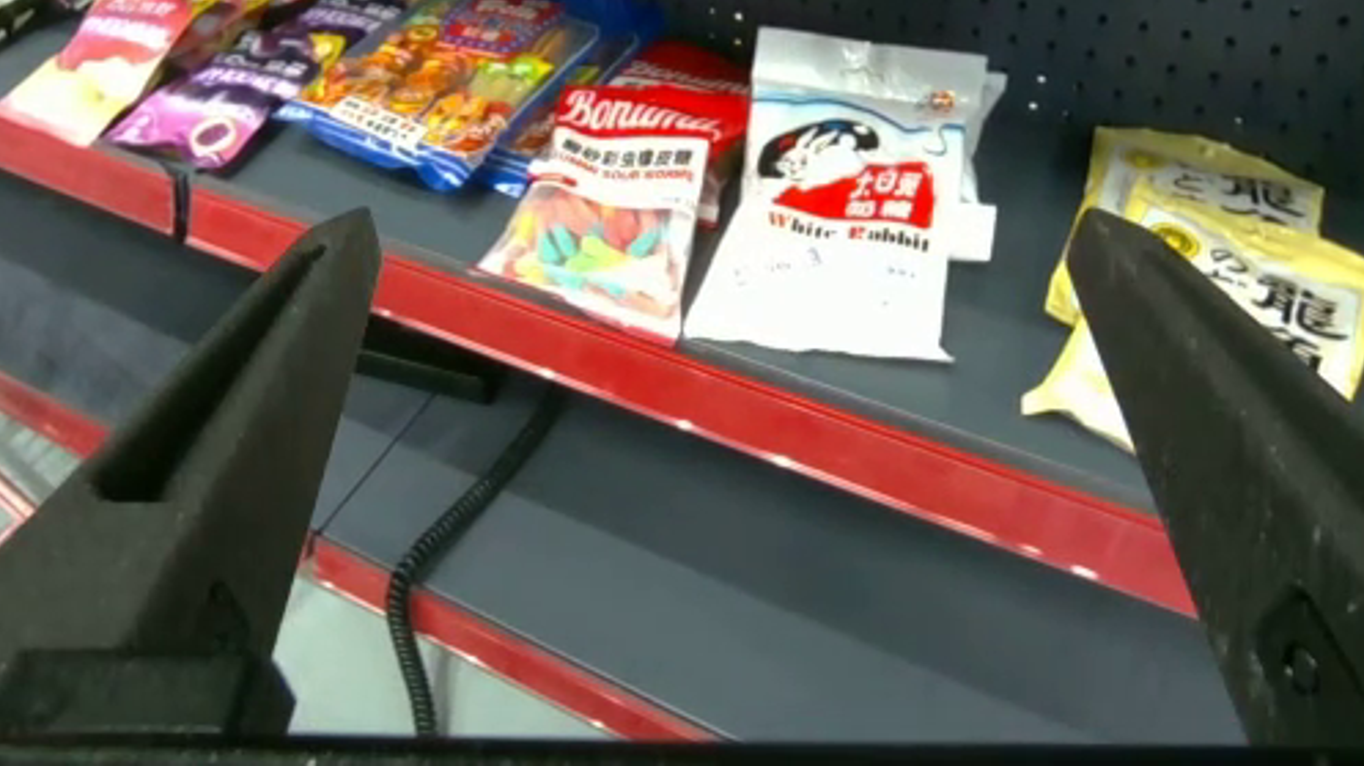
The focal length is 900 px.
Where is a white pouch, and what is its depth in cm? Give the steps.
Location: (827, 273)
Endpoints: (745, 178), (950, 219)
Size in the image = √((950 − 745)² + (219 − 178)²) = 209 px
Physical size ≈ 11.7 cm
Distance from the camera = focal length × physical size / size in the image = 900 × 11.7 / 209 = 50.4 cm
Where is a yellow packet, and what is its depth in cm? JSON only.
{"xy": [1296, 281], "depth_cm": 48.8}
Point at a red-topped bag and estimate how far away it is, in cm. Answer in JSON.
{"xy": [602, 229], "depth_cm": 52.9}
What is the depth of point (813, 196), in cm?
51.5
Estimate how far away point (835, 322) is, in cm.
48.1
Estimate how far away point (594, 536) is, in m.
0.863
